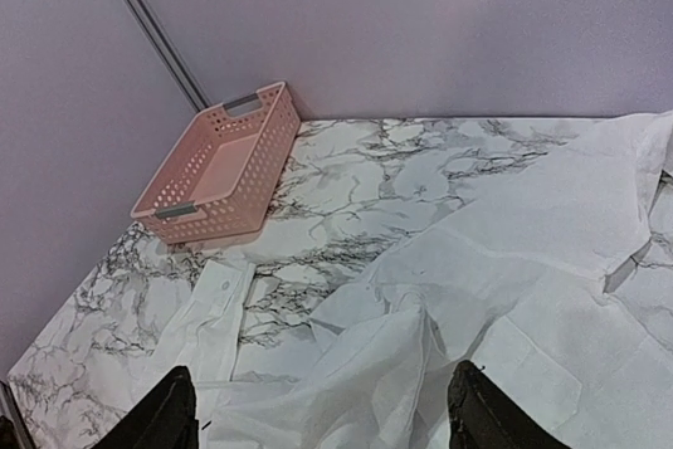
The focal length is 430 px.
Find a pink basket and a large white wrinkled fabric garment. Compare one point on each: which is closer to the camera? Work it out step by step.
Pink basket: pixel (211, 150), depth ≈ 83.5 cm
Large white wrinkled fabric garment: pixel (497, 287), depth ≈ 35.0 cm
Comparison: 35.0 < 83.5
Closer to the camera: large white wrinkled fabric garment
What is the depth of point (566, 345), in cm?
28.5
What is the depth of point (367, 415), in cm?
24.6
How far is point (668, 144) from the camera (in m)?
0.322
